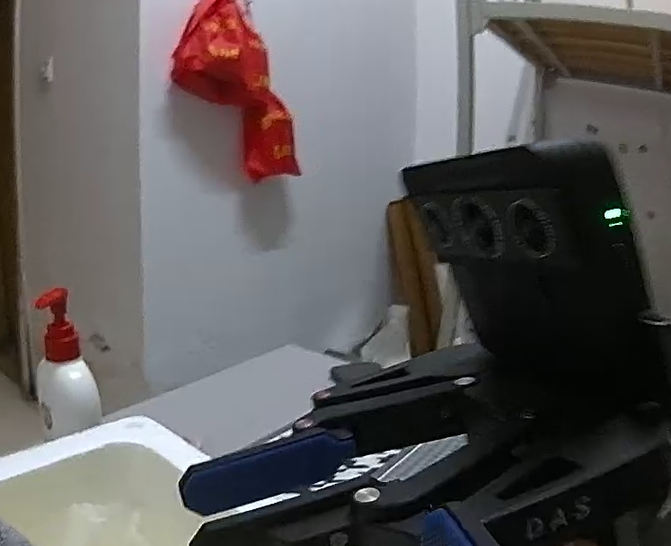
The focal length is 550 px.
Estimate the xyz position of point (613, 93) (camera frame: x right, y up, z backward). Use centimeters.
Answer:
(124.2, 78.9, -210.6)

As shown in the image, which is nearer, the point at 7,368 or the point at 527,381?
the point at 527,381

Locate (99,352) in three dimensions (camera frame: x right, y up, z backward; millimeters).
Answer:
(-768, -254, -1680)

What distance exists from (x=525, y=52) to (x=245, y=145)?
3.713 ft

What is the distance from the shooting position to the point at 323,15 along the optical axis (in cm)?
196.3

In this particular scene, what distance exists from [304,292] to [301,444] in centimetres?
193.9

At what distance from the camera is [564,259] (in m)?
0.149

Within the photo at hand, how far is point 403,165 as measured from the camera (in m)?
2.617

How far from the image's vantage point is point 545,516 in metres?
0.117

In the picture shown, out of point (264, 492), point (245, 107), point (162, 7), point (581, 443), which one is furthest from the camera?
point (245, 107)

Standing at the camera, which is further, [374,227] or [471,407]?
[374,227]

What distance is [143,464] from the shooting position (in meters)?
0.239

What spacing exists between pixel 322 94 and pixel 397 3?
0.802 m

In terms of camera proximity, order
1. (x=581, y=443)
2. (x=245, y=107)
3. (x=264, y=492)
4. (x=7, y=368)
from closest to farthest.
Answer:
(x=581, y=443) → (x=264, y=492) → (x=245, y=107) → (x=7, y=368)

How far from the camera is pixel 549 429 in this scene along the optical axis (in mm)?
162

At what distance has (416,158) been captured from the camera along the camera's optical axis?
8.904 ft

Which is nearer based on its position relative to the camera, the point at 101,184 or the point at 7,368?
the point at 101,184

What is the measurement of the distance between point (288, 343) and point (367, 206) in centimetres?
71.7

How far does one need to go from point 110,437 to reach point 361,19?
88.91 inches

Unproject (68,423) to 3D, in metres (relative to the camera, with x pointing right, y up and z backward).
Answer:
(-0.190, -0.107, -0.354)

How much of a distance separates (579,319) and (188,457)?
0.584ft

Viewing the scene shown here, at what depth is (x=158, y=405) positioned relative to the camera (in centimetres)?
60.6

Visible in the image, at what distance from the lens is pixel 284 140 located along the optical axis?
5.683ft
